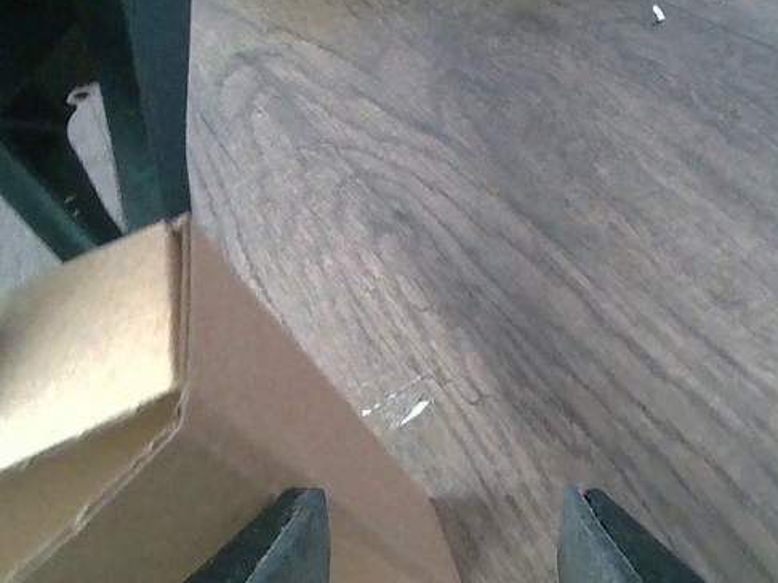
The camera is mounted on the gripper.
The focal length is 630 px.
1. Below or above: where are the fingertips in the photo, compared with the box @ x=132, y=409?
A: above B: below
B
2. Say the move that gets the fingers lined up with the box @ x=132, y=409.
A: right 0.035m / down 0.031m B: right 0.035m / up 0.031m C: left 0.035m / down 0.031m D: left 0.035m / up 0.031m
D
